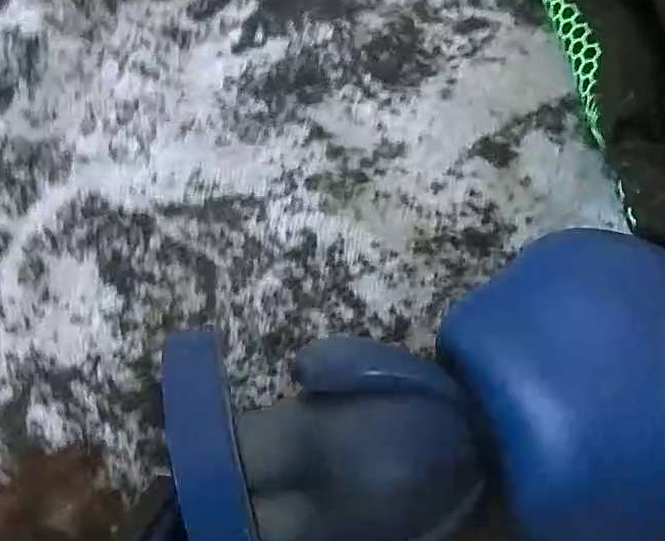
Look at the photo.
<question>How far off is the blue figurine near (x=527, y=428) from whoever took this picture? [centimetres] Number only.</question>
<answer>9.4</answer>
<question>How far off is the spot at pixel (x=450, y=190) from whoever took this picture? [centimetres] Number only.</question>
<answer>15.2</answer>
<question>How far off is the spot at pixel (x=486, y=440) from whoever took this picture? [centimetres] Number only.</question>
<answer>10.4</answer>
